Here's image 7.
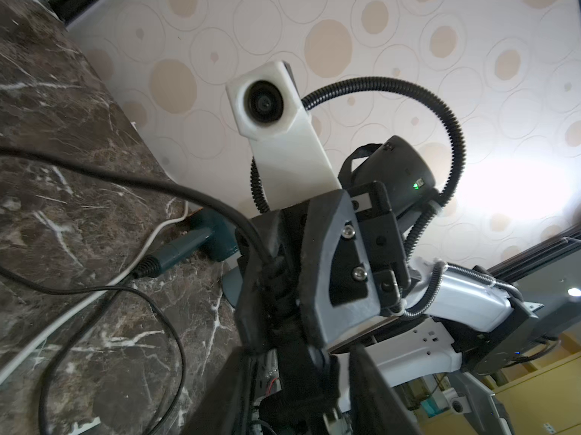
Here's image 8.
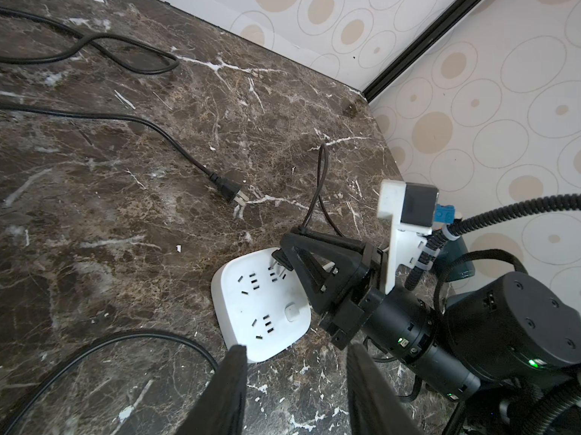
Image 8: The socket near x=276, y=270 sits 286 mm from the camera.
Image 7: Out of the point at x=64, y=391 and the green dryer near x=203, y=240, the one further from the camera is the green dryer near x=203, y=240.
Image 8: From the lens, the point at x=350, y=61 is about 668 mm away.
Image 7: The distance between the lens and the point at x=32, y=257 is 250 mm.
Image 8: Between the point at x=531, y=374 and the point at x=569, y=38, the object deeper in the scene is the point at x=569, y=38.
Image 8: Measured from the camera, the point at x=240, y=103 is 403 mm away.
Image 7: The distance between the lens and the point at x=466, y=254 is 691 mm.
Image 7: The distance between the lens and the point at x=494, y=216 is 658 mm.
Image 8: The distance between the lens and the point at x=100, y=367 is 195 mm.
